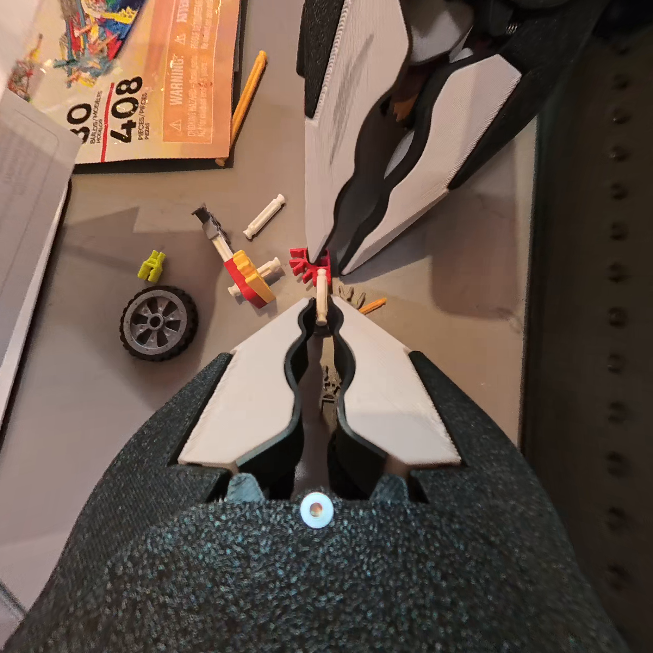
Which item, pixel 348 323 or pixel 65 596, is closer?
pixel 65 596

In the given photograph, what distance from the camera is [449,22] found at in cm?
10.5

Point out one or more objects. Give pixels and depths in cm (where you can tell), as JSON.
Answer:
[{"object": "red connector", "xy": [307, 265], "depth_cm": 16.6}, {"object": "grey wheel", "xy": [160, 323], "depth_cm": 16.3}, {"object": "white rod", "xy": [321, 296]}]

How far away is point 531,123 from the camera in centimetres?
17.7

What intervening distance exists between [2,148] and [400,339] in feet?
0.667

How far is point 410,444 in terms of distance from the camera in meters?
0.067

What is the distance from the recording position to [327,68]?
0.100 meters

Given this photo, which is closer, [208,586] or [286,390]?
[208,586]

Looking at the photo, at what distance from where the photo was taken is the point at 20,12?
7.0 cm

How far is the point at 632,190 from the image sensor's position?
0.474ft

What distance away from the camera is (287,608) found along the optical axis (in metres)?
0.040

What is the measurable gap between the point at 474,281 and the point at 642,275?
0.071 meters

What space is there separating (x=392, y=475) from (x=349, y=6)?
136mm

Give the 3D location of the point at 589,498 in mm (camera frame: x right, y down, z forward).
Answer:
(113, 73, 122)

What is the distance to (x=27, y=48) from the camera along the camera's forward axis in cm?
20.7

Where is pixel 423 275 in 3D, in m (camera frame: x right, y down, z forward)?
(0.056, -0.030, 0.165)

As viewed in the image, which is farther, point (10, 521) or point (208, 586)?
point (10, 521)
